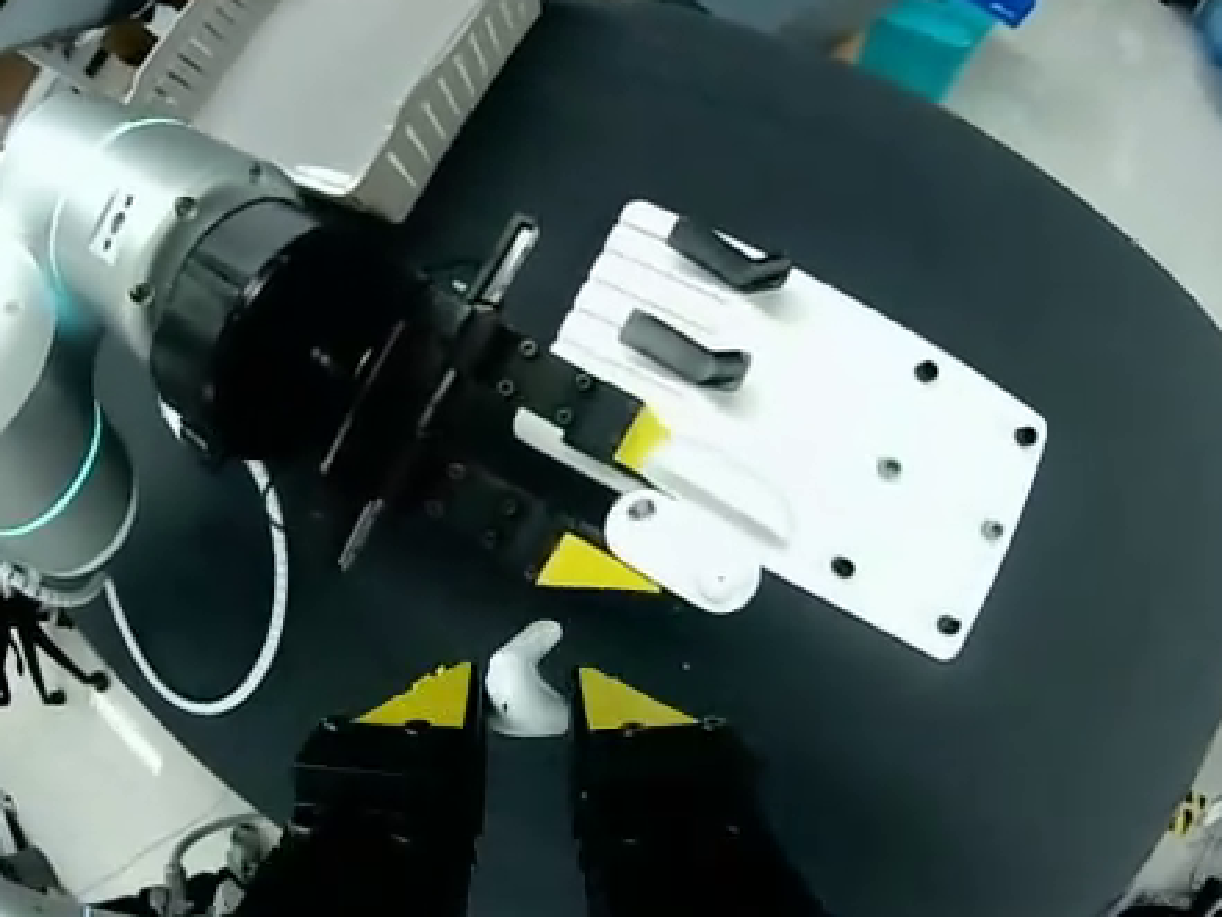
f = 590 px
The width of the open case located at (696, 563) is 2.4 centimetres.
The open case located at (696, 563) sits 16.1 centimetres from the camera.
